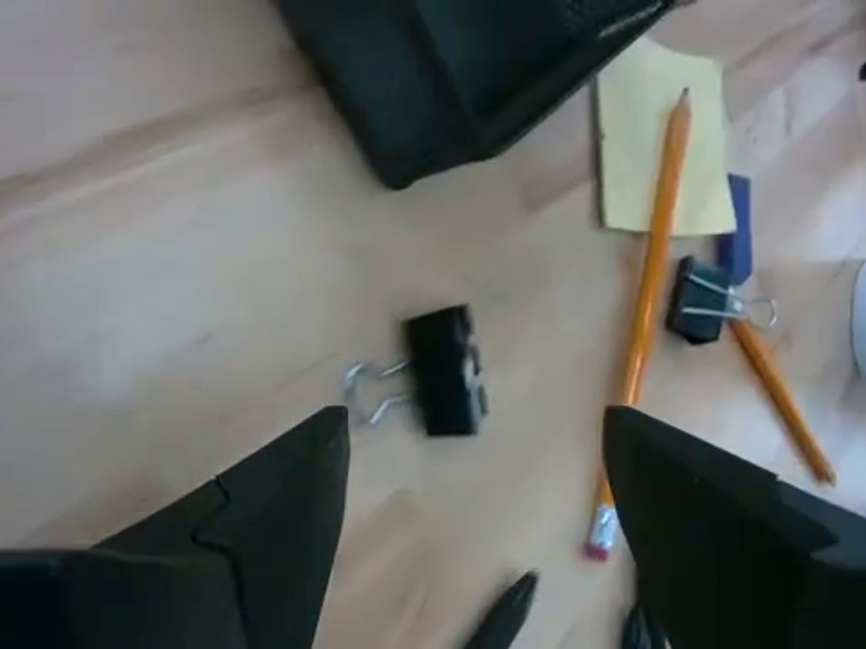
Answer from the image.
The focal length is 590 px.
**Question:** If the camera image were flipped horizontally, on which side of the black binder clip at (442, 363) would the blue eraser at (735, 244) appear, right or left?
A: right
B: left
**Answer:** B: left

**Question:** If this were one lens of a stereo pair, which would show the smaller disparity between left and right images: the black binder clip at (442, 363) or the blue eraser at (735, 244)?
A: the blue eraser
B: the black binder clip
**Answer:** A: the blue eraser

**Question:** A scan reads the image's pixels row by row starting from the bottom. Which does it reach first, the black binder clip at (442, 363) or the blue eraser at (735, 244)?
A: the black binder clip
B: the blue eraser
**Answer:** A: the black binder clip

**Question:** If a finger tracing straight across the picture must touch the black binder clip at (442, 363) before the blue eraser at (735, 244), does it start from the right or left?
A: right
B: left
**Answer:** B: left

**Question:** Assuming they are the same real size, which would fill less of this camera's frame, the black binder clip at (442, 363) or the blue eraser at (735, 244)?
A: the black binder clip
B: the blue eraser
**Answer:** B: the blue eraser

